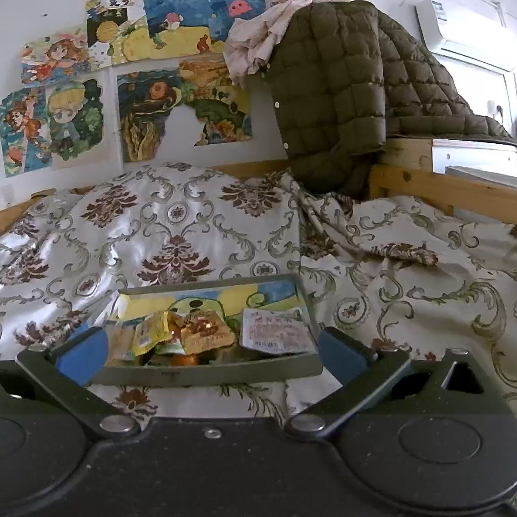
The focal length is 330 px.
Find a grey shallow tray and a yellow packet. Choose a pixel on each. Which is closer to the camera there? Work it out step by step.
Grey shallow tray: pixel (280, 368), depth ≈ 35.4 cm
Yellow packet: pixel (152, 331), depth ≈ 40.5 cm
Depths: 35.4 < 40.5
Answer: grey shallow tray
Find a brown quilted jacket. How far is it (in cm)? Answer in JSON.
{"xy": [351, 79], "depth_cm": 69.9}
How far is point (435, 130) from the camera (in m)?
0.665
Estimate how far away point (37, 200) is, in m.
1.102
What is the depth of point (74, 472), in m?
0.040
